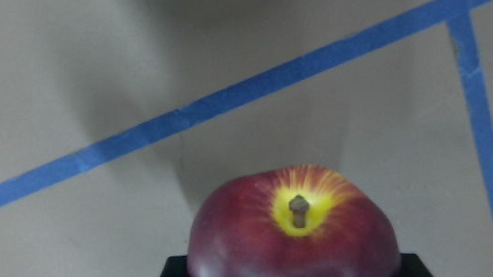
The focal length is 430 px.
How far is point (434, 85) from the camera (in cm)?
18.4
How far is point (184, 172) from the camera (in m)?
0.186
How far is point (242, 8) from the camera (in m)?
0.165
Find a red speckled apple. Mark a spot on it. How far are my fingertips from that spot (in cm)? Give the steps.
Where the fingertips would meet: at (290, 272), depth ≈ 16.0 cm
Red speckled apple: at (293, 250), depth ≈ 13.0 cm
Ahead = object depth − fingertip depth = 13.0 − 16.0 = -3.0 cm
Right of the fingertips ≈ -0.2 cm
Down from the fingertips ≈ -1.7 cm
Distance = √(ahead² + right² + down²) = √((-3.0)² + (-0.2)² + (-1.7)²) = 3.5 cm
